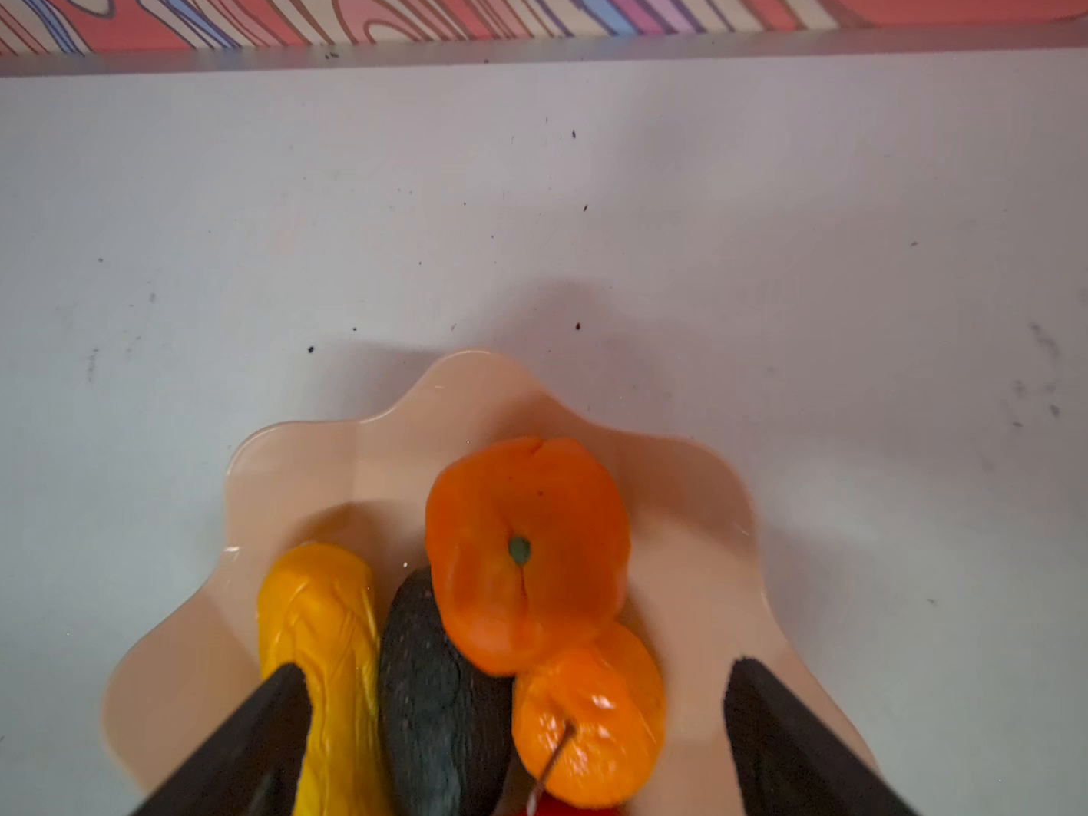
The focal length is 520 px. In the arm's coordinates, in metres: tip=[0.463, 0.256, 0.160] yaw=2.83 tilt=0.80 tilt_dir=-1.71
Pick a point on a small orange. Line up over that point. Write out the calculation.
Small orange: pixel (598, 688)
Spot straight below the gripper: (545, 642)
Offset right in the picture ~ 0.014 m
Offset up in the picture ~ -0.018 m
Picture right, in the arm's axes = (cos(yaw), sin(yaw)) = (cos(2.83), sin(2.83)) = (-0.952, 0.307)
Picture up, in the arm's axes = (-sin(yaw), cos(yaw)) = (-0.307, -0.952)
Move = offset right * picture right + offset up * picture up = 0.014 * (-0.952, 0.307) + (-0.018) * (-0.307, -0.952) = (-0.008, 0.021) m
Goal = tip + move = (0.463, 0.256) + (-0.008, 0.021) = (0.455, 0.277) m
Distance to move = sqrt((-0.008)**2 + 0.021**2) = 0.022 m
Lined up to begin with (within 0.02 m)? 0.022 >= 0.02, so no
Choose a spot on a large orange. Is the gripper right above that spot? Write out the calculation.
Large orange: pixel (527, 513)
Spot straight below the gripper: (545, 642)
Offset right in the picture ~ -0.004 m
Offset up in the picture ~ 0.035 m
Picture right, in the arm's axes = (cos(yaw), sin(yaw)) = (cos(2.83), sin(2.83)) = (-0.952, 0.307)
Picture up, in the arm's axes = (-sin(yaw), cos(yaw)) = (-0.307, -0.952)
Move = offset right * picture right + offset up * picture up = -0.004 * (-0.952, 0.307) + 0.035 * (-0.307, -0.952) = (-0.007, -0.035) m
Goal = tip + move = (0.463, 0.256) + (-0.007, -0.035) = (0.456, 0.221) m
Distance to move = sqrt((-0.007)**2 + (-0.035)**2) = 0.036 m
Lined up (within 0.02 m)? 0.036 >= 0.02, so no
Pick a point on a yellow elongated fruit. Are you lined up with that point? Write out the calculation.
Yellow elongated fruit: pixel (317, 615)
Spot straight below the gripper: (545, 642)
Offset right in the picture ~ -0.085 m
Offset up in the picture ~ 0.005 m
Picture right, in the arm's axes = (cos(yaw), sin(yaw)) = (cos(2.83), sin(2.83)) = (-0.952, 0.307)
Picture up, in the arm's axes = (-sin(yaw), cos(yaw)) = (-0.307, -0.952)
Move = offset right * picture right + offset up * picture up = -0.085 * (-0.952, 0.307) + 0.005 * (-0.307, -0.952) = (0.079, -0.031) m
Goal = tip + move = (0.463, 0.256) + (0.079, -0.031) = (0.542, 0.225) m
Distance to move = sqrt(0.079**2 + (-0.031)**2) = 0.085 m
Lined up (within 0.02 m)? 0.085 >= 0.02, so no
